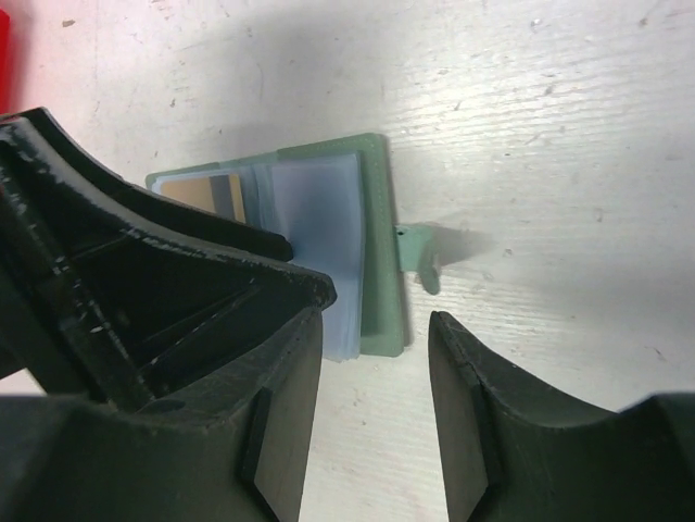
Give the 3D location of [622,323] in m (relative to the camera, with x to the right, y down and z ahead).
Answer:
(0.108, 0.025, 0.177)

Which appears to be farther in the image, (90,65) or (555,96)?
(90,65)

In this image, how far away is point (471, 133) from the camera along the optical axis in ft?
0.630

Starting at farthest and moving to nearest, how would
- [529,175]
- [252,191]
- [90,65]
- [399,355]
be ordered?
[90,65] → [252,191] → [399,355] → [529,175]

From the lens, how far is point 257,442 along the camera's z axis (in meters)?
0.071

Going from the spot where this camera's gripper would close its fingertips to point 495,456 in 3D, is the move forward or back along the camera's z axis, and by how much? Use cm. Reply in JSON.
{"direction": "back", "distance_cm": 8.7}

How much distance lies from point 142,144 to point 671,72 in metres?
0.275

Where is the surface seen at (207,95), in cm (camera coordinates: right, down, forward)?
(-7.5, -9.0, 26.0)

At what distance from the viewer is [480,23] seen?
182mm

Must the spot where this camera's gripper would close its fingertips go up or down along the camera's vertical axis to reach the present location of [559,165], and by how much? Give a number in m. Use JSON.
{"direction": "up", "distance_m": 0.055}

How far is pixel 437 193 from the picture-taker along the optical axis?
205mm

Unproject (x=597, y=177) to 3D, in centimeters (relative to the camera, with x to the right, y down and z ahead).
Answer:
(9.5, -3.2, 17.1)

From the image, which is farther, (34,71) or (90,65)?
(34,71)

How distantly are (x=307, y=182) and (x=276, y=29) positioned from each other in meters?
0.075

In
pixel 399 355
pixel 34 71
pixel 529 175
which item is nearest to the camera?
pixel 529 175

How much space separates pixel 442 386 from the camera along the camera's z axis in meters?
0.110

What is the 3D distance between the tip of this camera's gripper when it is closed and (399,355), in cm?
8.9

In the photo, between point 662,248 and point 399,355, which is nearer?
point 662,248

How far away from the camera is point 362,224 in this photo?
0.735 ft

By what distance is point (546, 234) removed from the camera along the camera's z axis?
185 millimetres

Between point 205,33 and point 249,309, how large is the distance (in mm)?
161

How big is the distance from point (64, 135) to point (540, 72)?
186 mm

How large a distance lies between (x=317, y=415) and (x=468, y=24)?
211 mm

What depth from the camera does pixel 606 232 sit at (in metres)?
0.174

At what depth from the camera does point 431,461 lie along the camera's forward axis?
0.236 metres

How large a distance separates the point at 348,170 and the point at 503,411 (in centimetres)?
16.9

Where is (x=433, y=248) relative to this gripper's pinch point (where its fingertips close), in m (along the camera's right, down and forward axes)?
(0.031, -0.024, 0.062)
